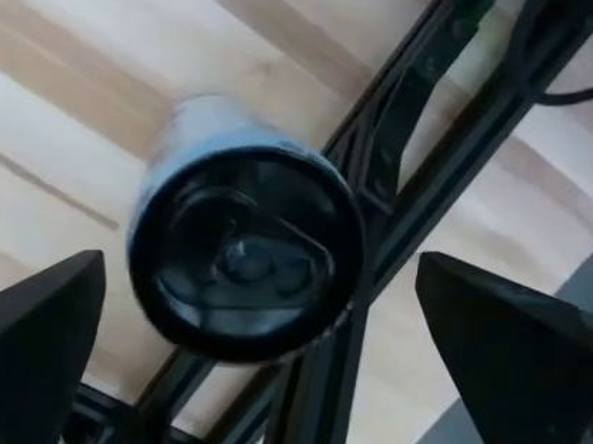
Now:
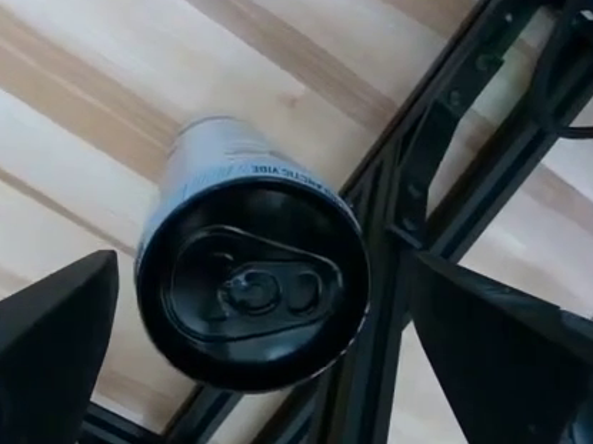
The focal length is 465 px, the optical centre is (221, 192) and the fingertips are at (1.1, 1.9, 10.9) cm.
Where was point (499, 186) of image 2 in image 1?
[473, 154]
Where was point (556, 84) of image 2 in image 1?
[531, 52]
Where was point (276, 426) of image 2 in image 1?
[247, 398]
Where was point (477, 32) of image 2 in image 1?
out of view
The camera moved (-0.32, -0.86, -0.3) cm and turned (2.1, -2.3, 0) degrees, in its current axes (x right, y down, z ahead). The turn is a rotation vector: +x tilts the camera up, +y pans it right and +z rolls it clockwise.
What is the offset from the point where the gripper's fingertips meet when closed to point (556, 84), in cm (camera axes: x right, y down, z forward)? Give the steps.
In image 1: (531, 52)
Lens distortion: small, but the point shifts too little to triangulate reliably
Depth by eye ≈ 24.9 cm
Right of the camera ≈ 18.2 cm
Down from the camera ≈ -5.8 cm
Offset = (right, down, depth) - fingertips = (18.2, -5.8, 24.9) - (1.1, 1.9, 10.9) = (17.1, -7.7, 14.0) cm
Is that point where the fingertips would close? no
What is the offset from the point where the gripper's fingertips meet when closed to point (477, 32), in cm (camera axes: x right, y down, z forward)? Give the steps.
In image 1: out of view, so can't triangulate
Depth by eye ≈ 23.5 cm
Right of the camera ≈ 13.1 cm
Down from the camera ≈ -8.2 cm
Offset = (right, down, depth) - fingertips = (13.1, -8.2, 23.5) - (1.1, 1.9, 10.9) = (12.0, -10.1, 12.6) cm
Is that point where the fingertips would close? no
